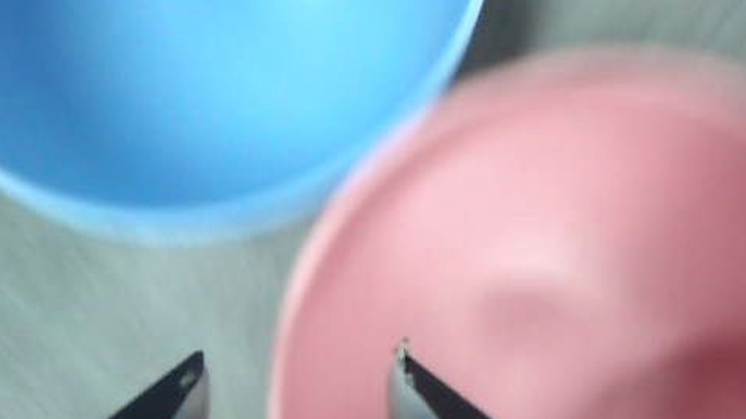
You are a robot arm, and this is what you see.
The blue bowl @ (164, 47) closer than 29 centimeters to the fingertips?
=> Yes.
